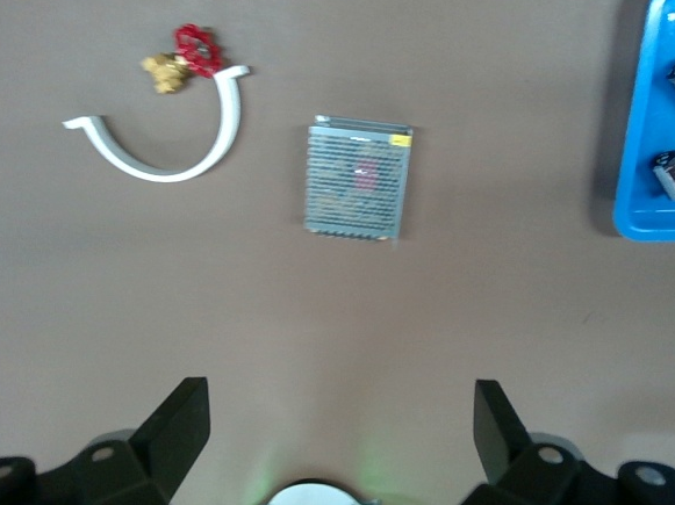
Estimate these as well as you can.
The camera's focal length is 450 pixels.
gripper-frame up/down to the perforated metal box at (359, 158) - up by 4.4 inches
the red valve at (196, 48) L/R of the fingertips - left
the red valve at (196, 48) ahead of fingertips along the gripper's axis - 10.9 inches
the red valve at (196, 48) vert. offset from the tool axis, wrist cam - up by 8.4 inches
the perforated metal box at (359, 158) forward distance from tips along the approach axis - 11.8 inches
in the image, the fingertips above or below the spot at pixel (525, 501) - above
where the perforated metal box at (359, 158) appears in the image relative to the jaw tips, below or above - above
